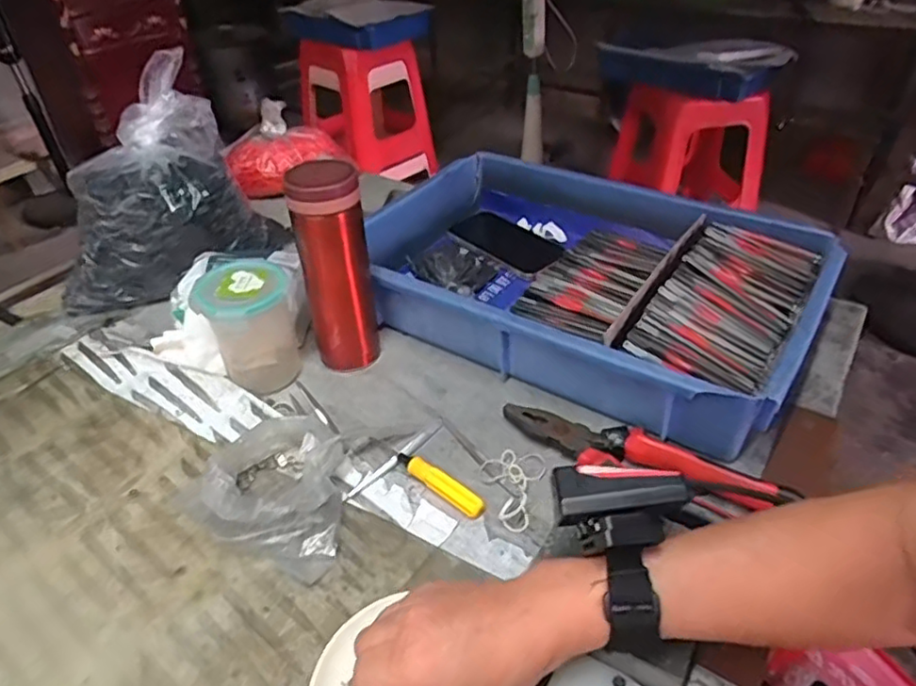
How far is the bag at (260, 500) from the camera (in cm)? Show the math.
Edge pixels: (209, 459), (336, 556)
Actual size parallel to the image plane ≈ 12.1 cm
Apparent size = √((336 − 209)² + (556 − 459)²) = 160 px
Focal length ≈ 640 px
Distance = focal length × actual size / apparent size = 640 × 12.1 / 160 = 48.4 cm
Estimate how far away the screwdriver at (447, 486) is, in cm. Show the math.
Edge pixels: (400, 454), (482, 513)
Actual size parallel to the image plane ≈ 7.9 cm
Apparent size = √((482 − 400)² + (513 − 454)²) = 101 px
Distance = focal length × actual size / apparent size = 640 × 7.9 / 101 = 50.1 cm
